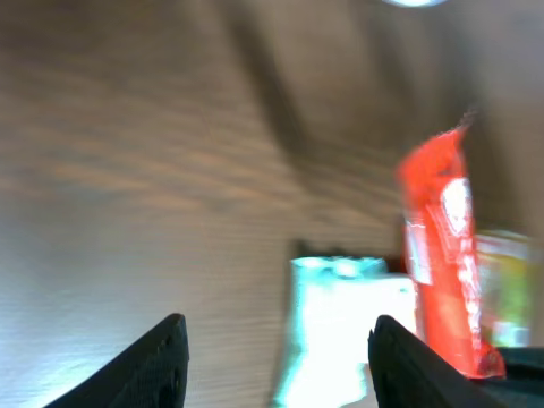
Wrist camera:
How far away from the viewer does the point at <298, 268> sit?
Somewhere near 276 mm.
Let me check the distance from the point at <349, 390> to the point at <117, 121>.
I'd say 274 mm.
Please identify which of the point at <117, 121> and the point at <205, 261> is nearest the camera.
The point at <117, 121>, by the look of it.
